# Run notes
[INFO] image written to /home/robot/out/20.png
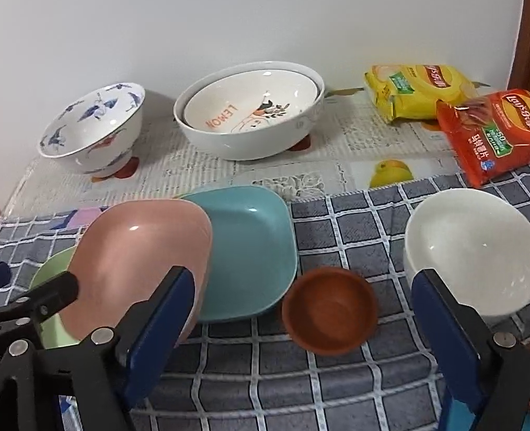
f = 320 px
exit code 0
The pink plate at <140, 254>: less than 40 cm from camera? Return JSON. {"value": true}
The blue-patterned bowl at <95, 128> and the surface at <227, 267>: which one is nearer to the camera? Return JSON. {"value": "surface at <227, 267>"}
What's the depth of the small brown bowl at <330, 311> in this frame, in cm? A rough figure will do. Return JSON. {"value_cm": 25}
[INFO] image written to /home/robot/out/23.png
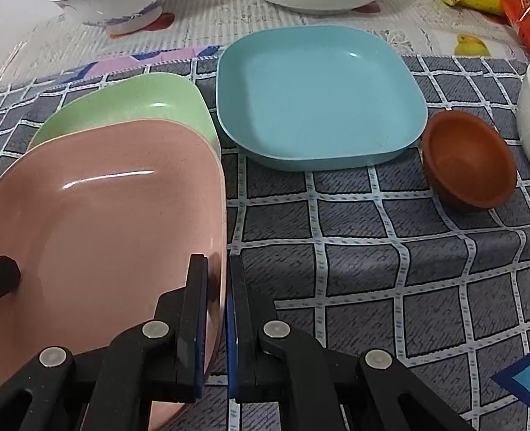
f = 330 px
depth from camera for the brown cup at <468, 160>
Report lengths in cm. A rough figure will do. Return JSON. {"value_cm": 19}
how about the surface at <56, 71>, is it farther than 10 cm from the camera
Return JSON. {"value": true}
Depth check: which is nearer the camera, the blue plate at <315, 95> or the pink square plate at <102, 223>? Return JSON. {"value": "pink square plate"}
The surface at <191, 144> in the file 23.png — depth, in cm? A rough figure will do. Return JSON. {"value_cm": 14}
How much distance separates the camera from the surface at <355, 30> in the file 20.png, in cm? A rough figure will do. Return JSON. {"value_cm": 43}
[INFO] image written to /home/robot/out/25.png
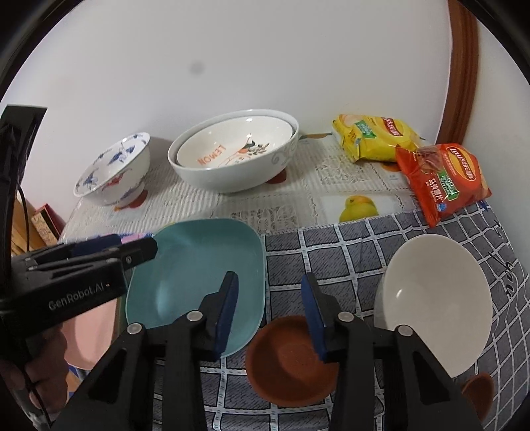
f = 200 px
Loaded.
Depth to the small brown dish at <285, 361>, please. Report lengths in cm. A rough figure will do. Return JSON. {"value_cm": 14}
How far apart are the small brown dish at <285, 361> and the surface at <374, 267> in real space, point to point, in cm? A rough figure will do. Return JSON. {"value_cm": 13}
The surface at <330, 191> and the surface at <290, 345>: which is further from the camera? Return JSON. {"value": "surface at <330, 191>"}
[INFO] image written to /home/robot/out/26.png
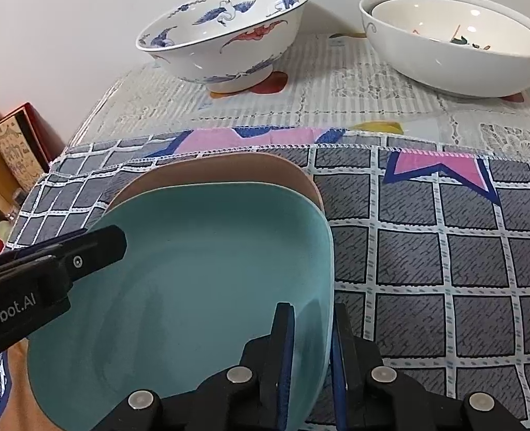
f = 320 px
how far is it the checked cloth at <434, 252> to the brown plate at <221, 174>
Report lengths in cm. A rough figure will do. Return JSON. {"value_cm": 13}
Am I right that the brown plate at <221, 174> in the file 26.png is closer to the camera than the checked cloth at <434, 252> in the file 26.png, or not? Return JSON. {"value": false}
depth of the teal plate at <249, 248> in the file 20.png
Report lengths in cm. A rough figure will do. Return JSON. {"value_cm": 31}
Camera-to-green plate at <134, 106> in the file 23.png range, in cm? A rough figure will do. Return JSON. {"value_cm": 23}
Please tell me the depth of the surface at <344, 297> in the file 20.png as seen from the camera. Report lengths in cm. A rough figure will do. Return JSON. {"value_cm": 25}
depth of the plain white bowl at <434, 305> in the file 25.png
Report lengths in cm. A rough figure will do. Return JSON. {"value_cm": 13}
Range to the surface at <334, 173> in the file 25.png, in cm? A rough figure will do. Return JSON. {"value_cm": 29}
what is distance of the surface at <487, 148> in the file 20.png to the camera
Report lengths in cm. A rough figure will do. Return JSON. {"value_cm": 29}
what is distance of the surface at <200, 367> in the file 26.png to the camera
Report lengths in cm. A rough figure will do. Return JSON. {"value_cm": 14}
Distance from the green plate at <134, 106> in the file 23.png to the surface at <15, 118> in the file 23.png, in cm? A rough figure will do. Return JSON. {"value_cm": 15}
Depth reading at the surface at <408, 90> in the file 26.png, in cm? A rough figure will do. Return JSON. {"value_cm": 26}
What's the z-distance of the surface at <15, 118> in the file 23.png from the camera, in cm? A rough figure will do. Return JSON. {"value_cm": 25}
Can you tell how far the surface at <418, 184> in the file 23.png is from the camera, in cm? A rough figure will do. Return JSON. {"value_cm": 20}
